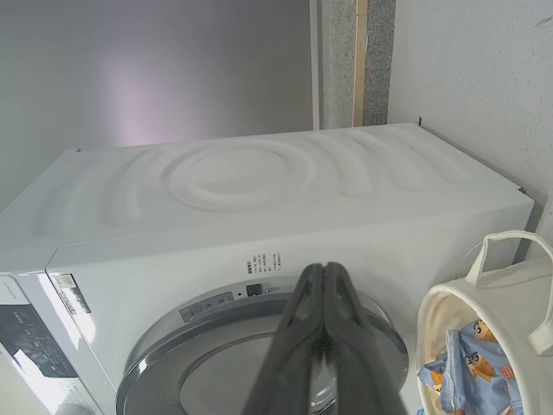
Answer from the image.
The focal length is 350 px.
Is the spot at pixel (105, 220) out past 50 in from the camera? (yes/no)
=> no
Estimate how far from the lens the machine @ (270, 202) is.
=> 20.6 in
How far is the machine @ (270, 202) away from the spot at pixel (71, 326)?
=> 12.2 in
